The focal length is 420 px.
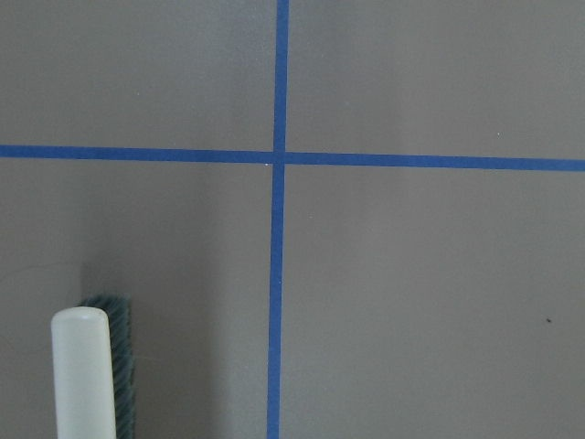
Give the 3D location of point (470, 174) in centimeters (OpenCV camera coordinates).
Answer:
(14.8, -3.7, 35.4)

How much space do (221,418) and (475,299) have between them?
230 mm

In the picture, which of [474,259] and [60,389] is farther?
[474,259]

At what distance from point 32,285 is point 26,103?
0.146 metres

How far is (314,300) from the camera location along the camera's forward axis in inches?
13.63

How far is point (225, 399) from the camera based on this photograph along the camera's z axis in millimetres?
341

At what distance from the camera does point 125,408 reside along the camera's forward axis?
32.1 centimetres

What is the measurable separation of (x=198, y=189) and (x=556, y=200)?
0.984 feet

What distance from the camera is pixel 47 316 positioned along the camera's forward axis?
337 mm

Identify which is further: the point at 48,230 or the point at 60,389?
the point at 48,230

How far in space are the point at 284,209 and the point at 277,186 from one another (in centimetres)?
2.0

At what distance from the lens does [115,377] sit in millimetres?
312

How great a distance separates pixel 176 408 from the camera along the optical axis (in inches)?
13.38

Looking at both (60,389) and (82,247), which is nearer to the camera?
(60,389)

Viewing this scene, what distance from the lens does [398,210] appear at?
0.351 m

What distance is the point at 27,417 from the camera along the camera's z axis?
33.4 centimetres

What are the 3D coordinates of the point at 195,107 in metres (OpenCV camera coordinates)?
(-0.080, -0.090, 0.345)

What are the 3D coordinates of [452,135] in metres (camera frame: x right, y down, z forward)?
(0.133, -0.069, 0.354)

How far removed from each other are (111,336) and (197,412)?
0.311ft

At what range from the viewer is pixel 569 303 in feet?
1.168

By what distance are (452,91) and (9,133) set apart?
0.364 meters
